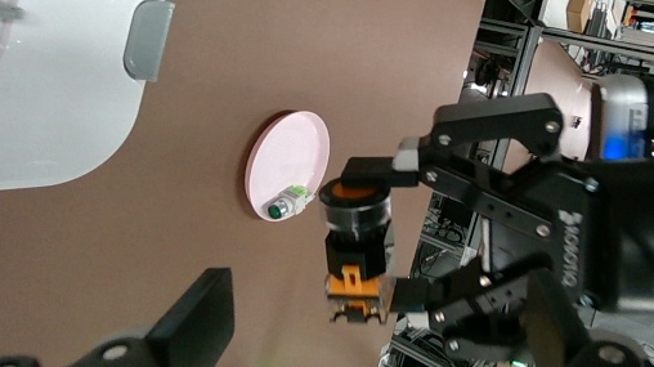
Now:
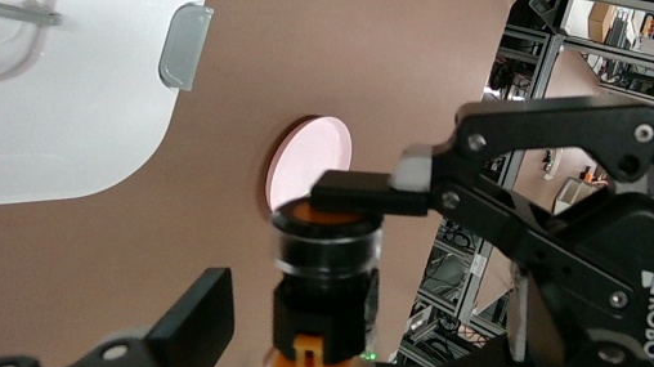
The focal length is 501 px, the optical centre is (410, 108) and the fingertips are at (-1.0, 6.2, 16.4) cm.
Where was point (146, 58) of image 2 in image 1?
[110, 51]
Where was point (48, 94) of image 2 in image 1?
[13, 86]
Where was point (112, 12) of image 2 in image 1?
[74, 7]
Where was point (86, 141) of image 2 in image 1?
[53, 131]
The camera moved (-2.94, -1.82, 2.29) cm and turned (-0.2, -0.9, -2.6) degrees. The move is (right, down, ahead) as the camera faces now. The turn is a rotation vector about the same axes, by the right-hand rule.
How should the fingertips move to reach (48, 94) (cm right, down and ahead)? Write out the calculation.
In image 1: (13, 86)
Lens distortion: small
With the camera's turn undone = (13, 86) rotated by (0.2, 0.9, 2.6) degrees = (27, 67)
Disparity in y = 67 - 94 = -27 px
Pixels from centre = 67 - 108 = -41 px
Depth = (focal length * move down - pixels from centre * move ahead) / disparity = (501 * (-1.82) - (-41) * 2.29) / (-27) = (-911.82 - (-93.89)) / (-27) = -817.93 / (-27) = 30.3 cm
Right of the camera ≈ -22.2 cm
Down from the camera ≈ -0.9 cm
Offset = (right, down, depth) - fingertips = (-22.2, -0.9, 30.3) - (-1.0, 6.2, 16.4) = (-21.2, -7.1, 13.9) cm
If I closed now, would that point be between the fingertips? no
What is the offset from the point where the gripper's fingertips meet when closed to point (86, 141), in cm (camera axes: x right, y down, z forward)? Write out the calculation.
In image 1: (53, 131)
Lens distortion: small
With the camera's turn undone = (53, 131) rotated by (0.2, 0.9, 2.6) degrees = (64, 113)
Disparity in y = 113 - 141 = -28 px
Pixels from centre = 113 - 108 = 5 px
Depth = (focal length * move down - pixels from centre * move ahead) / disparity = (501 * (-1.82) - 5 * 2.29) / (-28) = (-911.82 - 11.45) / (-28) = -923.27 / (-28) = 33.0 cm
Right of the camera ≈ -21.6 cm
Down from the camera ≈ 2.2 cm
Offset = (right, down, depth) - fingertips = (-21.6, 2.2, 33.0) - (-1.0, 6.2, 16.4) = (-20.6, -4.0, 16.6) cm
If I closed now, would that point be between the fingertips? no
